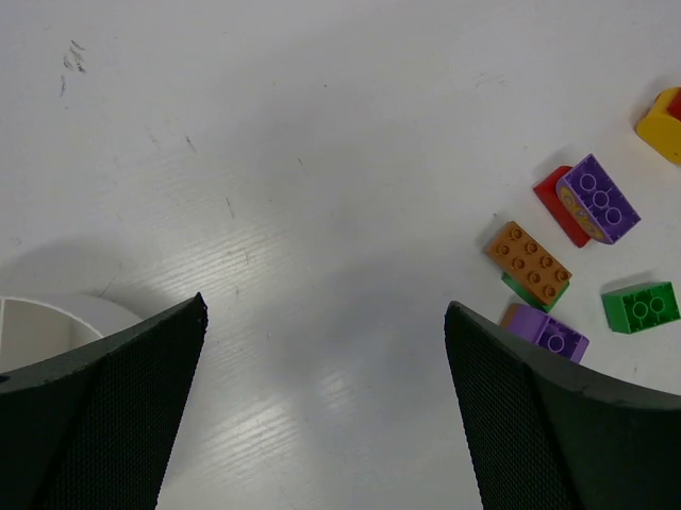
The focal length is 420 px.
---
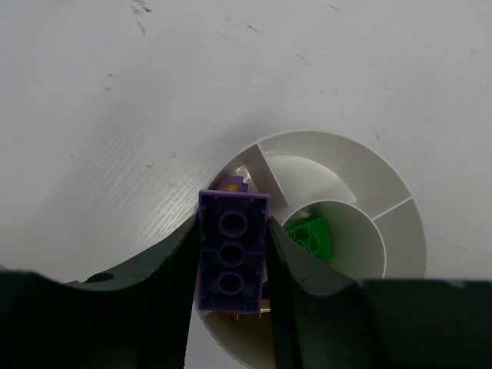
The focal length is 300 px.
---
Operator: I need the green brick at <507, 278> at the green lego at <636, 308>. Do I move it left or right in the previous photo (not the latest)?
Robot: right
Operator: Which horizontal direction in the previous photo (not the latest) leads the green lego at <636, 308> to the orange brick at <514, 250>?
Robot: left
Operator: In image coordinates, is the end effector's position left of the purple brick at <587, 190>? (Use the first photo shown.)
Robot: yes
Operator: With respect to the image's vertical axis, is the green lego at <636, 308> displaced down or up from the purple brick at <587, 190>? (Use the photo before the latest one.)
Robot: down
